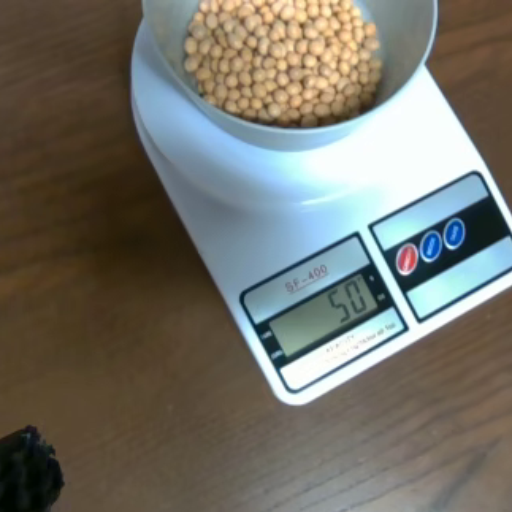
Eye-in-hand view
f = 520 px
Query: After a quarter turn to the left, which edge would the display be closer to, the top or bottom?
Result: top
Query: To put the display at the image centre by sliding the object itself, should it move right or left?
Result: left
